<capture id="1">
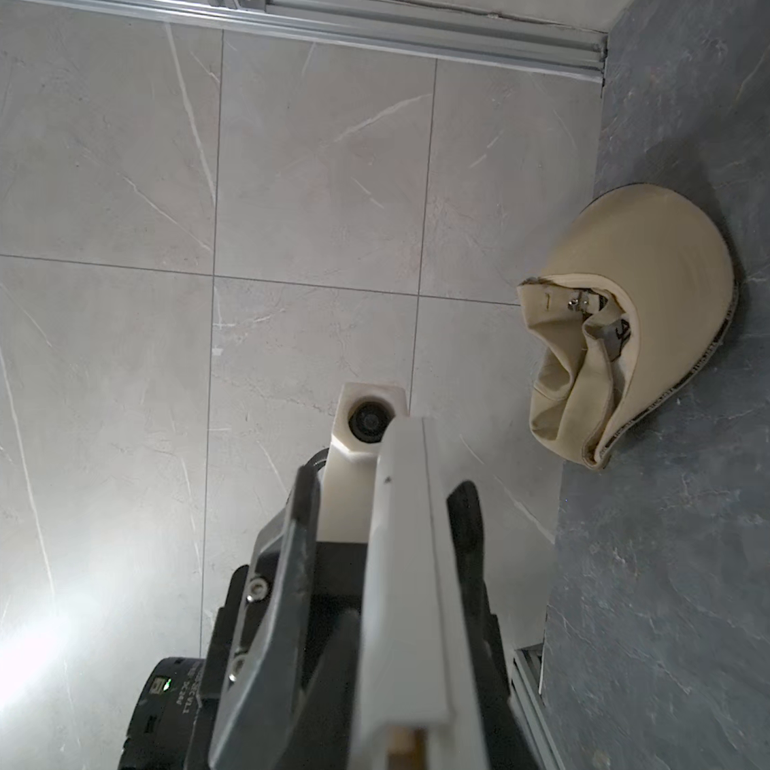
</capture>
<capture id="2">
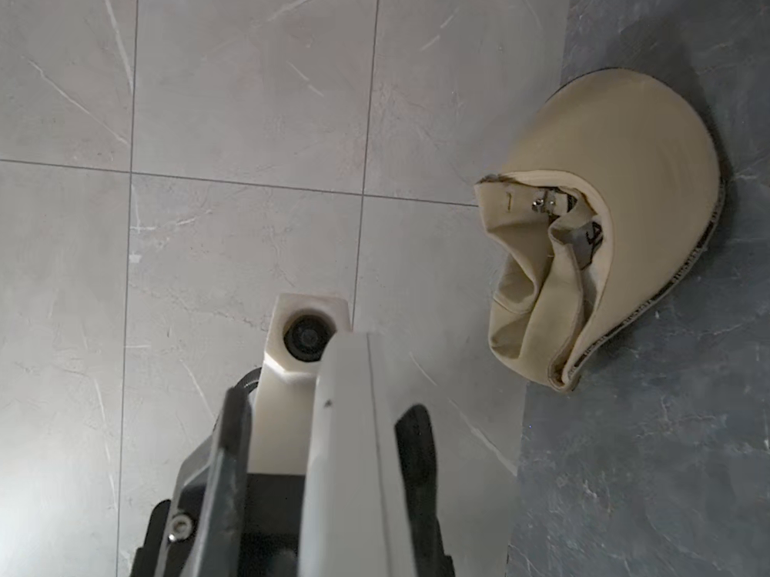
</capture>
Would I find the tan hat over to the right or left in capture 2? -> right
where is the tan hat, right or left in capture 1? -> right
